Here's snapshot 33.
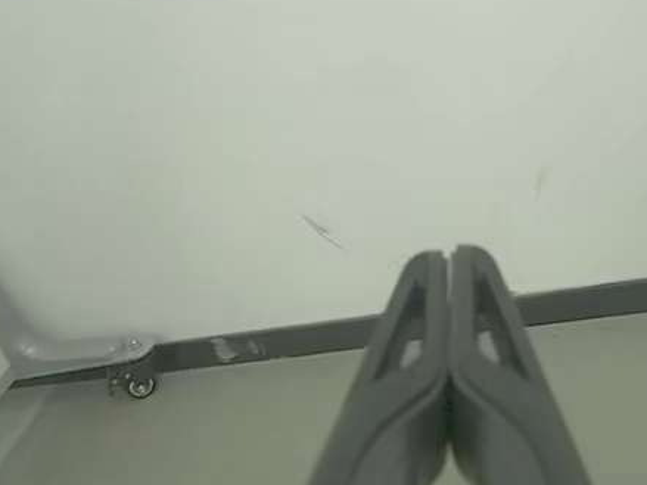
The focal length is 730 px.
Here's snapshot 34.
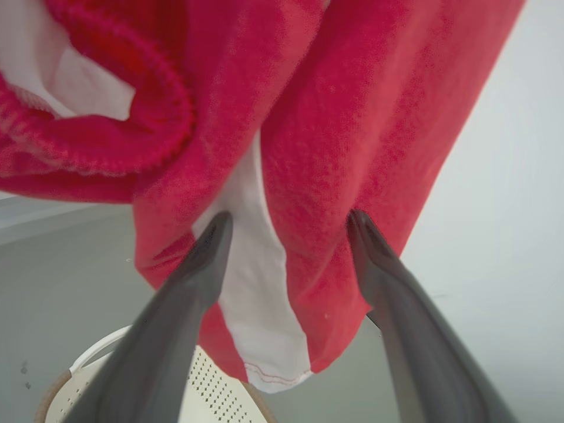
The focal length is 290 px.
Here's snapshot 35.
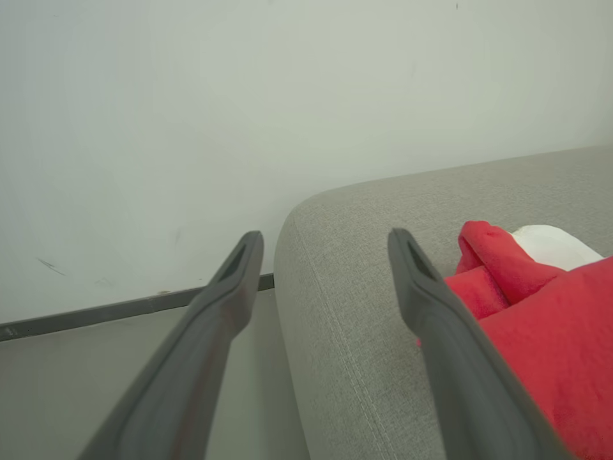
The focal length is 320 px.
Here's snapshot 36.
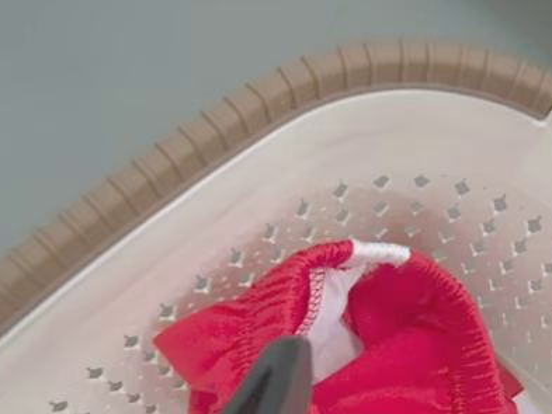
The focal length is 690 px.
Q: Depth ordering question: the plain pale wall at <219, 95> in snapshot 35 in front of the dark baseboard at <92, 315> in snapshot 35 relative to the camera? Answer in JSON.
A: {"result": true}
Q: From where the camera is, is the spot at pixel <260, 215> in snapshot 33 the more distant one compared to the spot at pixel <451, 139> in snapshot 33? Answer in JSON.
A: {"result": true}
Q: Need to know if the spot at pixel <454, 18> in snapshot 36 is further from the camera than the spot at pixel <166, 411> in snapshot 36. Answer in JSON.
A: {"result": true}
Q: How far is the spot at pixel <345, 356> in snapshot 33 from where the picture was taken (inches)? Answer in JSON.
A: {"result_in": 39.6}
